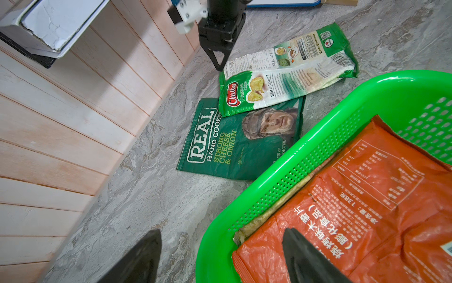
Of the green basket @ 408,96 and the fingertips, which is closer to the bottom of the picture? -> the fingertips
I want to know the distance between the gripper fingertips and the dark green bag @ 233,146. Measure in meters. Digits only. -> 0.248
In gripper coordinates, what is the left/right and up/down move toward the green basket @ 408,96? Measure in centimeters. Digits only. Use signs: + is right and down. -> [+23.7, -4.8]
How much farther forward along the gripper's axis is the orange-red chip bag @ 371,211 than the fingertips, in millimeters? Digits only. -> 76
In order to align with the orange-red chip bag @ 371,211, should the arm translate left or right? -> right
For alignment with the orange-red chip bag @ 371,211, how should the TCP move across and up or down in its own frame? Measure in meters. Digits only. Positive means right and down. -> [+0.183, +0.068]
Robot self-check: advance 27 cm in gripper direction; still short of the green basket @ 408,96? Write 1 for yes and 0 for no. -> 0
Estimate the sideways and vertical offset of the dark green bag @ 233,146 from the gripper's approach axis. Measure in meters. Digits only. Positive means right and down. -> [+0.023, +0.069]
